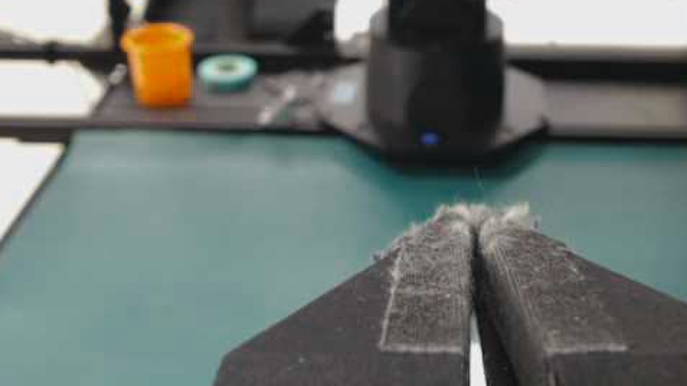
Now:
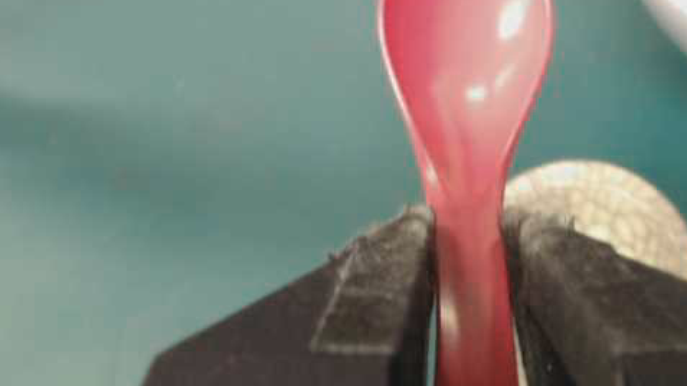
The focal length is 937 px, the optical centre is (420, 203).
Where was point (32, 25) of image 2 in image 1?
out of view
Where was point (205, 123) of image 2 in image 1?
out of view
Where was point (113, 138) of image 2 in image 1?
out of view
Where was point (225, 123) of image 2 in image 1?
out of view
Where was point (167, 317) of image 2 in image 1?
out of view
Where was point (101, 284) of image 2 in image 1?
out of view
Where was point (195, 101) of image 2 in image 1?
out of view
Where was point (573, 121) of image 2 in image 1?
out of view
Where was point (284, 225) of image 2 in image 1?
out of view
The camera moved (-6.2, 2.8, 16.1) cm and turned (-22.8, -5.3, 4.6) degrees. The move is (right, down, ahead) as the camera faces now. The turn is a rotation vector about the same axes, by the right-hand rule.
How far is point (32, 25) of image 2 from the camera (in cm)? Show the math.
In image 1: out of view, so can't triangulate
Depth: about 36.5 cm
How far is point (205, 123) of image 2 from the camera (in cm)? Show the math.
In image 1: out of view, so can't triangulate
Depth: about 32.6 cm
